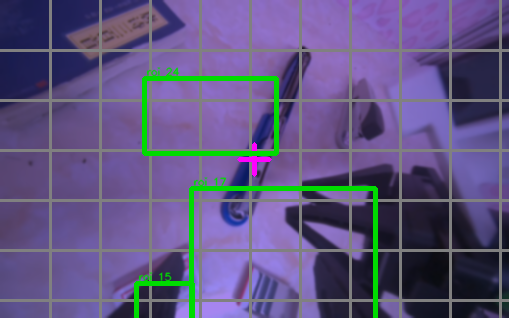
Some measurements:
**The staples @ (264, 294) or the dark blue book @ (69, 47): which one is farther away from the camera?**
The staples

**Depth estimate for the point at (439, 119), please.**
9 cm

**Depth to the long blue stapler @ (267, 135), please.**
23 cm

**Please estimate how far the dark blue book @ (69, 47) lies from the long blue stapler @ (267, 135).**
21 cm

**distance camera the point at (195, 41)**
24 cm

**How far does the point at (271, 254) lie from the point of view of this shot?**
23 cm

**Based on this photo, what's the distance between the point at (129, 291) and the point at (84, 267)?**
4 cm

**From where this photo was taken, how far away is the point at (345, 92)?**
38 cm

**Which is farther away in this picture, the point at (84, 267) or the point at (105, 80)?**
The point at (105, 80)

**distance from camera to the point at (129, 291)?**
15 cm

